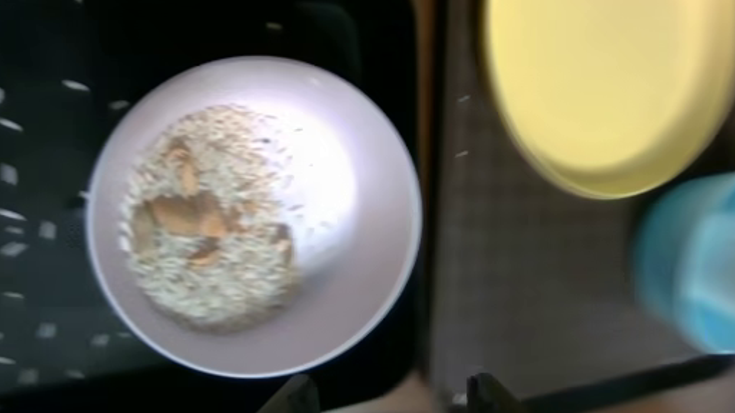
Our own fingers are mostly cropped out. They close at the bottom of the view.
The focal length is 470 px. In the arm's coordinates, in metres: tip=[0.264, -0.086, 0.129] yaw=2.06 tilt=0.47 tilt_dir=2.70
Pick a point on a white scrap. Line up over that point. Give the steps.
White scrap: pixel (15, 247)
Going straight down, the gripper lands at: (277, 259)
Error right in the picture ~ -0.100 m
Error up in the picture ~ 0.012 m
Picture right, in the arm's axes = (cos(yaw), sin(yaw)) = (cos(2.06), sin(2.06)) = (-0.470, 0.883)
Picture up, in the arm's axes = (-sin(yaw), cos(yaw)) = (-0.883, -0.470)
Move = error right * picture right + error up * picture up = -0.100 * (-0.470, 0.883) + 0.012 * (-0.883, -0.470) = (0.036, -0.094) m
Target = tip + move = (0.264, -0.086) + (0.036, -0.094) = (0.300, -0.180) m
Distance to move = sqrt(0.036**2 + (-0.094)**2) = 0.101 m
Lined up to begin with (within 0.02 m)? 0.101 >= 0.02, so no
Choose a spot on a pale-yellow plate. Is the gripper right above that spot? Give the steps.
Pale-yellow plate: pixel (618, 48)
Going straight down, the gripper lands at: (277, 259)
Error right in the picture ~ 0.202 m
Error up in the picture ~ 0.109 m
Picture right, in the arm's axes = (cos(yaw), sin(yaw)) = (cos(2.06), sin(2.06)) = (-0.470, 0.883)
Picture up, in the arm's axes = (-sin(yaw), cos(yaw)) = (-0.883, -0.470)
Move = error right * picture right + error up * picture up = 0.202 * (-0.470, 0.883) + 0.109 * (-0.883, -0.470) = (-0.191, 0.127) m
Target = tip + move = (0.264, -0.086) + (-0.191, 0.127) = (0.073, 0.041) m
Distance to move = sqrt((-0.191)**2 + 0.127**2) = 0.229 m
Lined up (within 0.02 m)? 0.229 >= 0.02, so no
